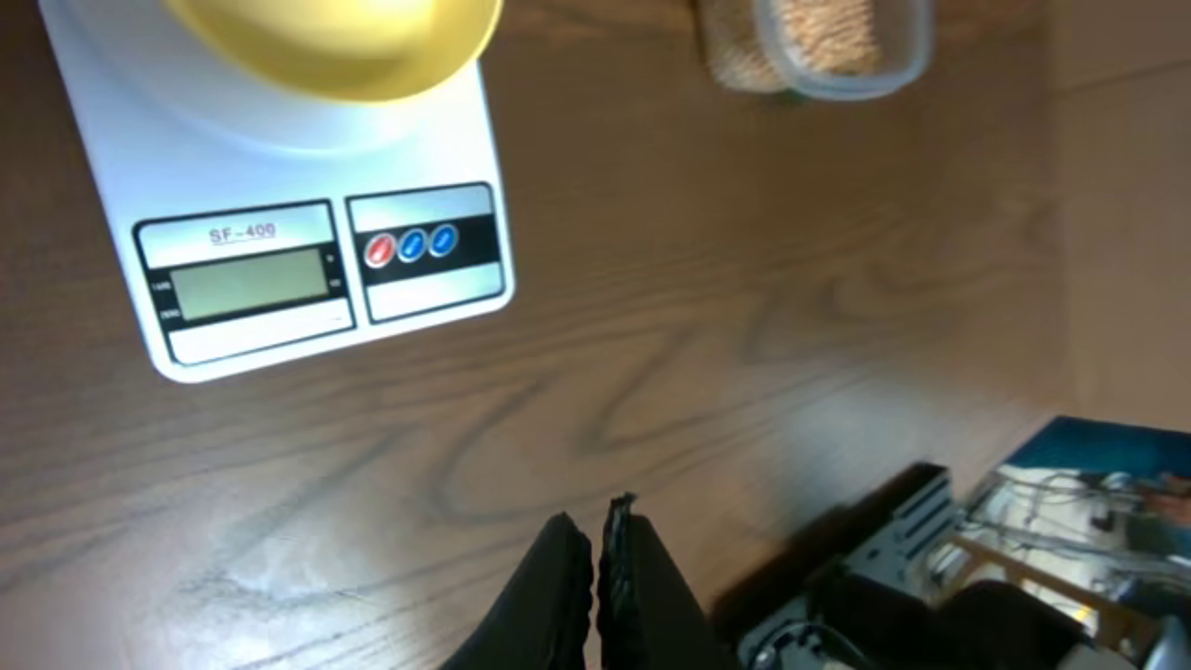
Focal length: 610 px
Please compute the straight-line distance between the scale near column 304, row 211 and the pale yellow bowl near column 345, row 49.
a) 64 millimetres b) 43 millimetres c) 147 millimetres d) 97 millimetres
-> a
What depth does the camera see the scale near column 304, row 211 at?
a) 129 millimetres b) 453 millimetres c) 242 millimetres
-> c
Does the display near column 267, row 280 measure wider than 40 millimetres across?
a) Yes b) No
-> b
